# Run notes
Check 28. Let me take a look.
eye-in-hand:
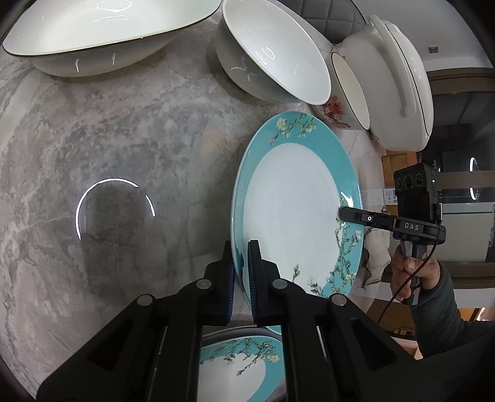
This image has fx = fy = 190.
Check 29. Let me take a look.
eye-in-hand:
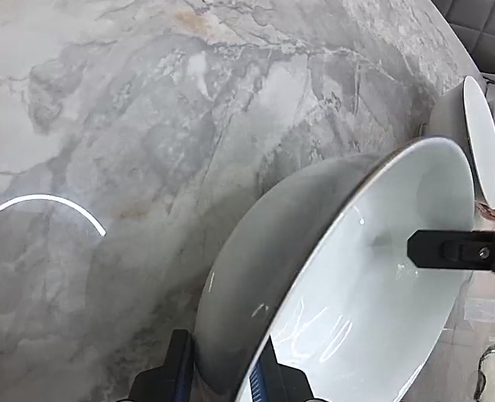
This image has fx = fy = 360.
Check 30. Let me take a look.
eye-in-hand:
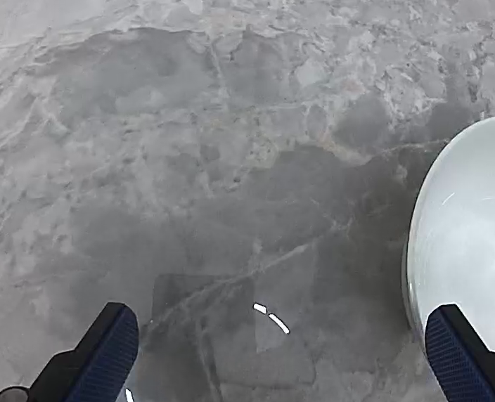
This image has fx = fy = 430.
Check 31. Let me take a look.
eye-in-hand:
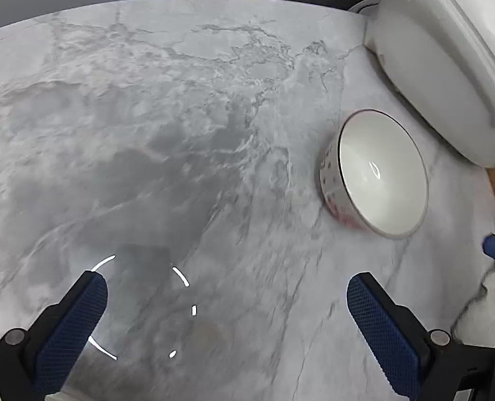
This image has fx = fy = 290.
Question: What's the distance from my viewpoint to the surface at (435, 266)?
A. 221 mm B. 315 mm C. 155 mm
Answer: B

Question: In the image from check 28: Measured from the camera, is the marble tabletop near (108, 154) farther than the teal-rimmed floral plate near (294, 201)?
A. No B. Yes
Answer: A

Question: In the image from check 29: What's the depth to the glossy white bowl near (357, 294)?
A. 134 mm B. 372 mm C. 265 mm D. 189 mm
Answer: D

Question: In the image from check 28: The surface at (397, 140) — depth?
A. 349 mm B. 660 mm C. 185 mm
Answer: A

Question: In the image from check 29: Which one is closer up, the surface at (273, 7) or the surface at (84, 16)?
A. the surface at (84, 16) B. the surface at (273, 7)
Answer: A

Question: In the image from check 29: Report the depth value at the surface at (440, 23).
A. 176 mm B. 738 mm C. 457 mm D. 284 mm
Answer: C

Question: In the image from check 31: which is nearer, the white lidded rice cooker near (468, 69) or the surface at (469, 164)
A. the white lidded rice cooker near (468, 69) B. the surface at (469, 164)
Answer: A

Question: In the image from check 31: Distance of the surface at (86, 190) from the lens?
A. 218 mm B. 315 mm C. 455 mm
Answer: A

